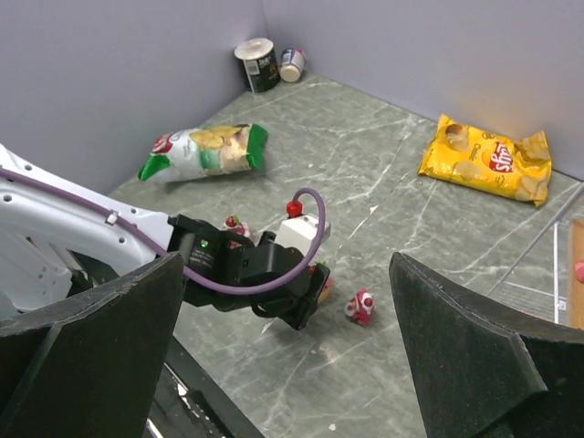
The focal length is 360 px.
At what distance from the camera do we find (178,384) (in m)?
0.559

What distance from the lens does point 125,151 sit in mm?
835

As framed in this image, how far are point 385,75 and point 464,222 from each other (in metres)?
0.401

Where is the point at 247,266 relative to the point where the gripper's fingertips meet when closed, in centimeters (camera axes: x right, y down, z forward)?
(-5.0, 3.5, 23.8)

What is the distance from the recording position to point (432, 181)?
28.60 inches

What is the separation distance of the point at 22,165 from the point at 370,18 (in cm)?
70.9

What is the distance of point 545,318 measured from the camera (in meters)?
0.548

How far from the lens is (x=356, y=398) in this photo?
0.517 meters

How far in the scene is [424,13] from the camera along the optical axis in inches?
26.70

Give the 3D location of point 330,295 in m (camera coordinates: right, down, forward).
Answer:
(0.055, 0.133, 0.612)

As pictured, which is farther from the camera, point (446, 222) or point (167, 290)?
point (446, 222)

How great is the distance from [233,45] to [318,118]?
0.296 m

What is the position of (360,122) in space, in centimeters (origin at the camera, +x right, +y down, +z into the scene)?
(14.8, -22.5, 85.3)

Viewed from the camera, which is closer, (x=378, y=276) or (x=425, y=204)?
(x=378, y=276)

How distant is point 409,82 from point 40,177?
741 mm

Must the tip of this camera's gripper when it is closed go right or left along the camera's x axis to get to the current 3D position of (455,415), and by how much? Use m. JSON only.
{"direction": "right", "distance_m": 0.044}

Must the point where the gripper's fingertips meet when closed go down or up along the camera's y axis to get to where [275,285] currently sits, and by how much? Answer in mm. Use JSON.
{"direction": "down", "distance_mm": 51}

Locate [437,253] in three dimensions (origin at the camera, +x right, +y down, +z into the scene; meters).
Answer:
(0.246, 0.064, 0.633)

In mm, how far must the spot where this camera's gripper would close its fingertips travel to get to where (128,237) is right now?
254

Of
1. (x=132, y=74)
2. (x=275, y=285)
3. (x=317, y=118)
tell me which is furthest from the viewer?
(x=317, y=118)

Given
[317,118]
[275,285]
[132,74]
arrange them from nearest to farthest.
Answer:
[275,285] → [132,74] → [317,118]

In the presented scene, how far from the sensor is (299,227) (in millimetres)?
481

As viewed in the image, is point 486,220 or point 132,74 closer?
point 486,220

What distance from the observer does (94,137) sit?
0.766m

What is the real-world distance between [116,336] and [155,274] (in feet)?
0.092

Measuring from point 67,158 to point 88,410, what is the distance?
2.657 feet

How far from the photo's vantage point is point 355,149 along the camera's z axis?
80.4 centimetres
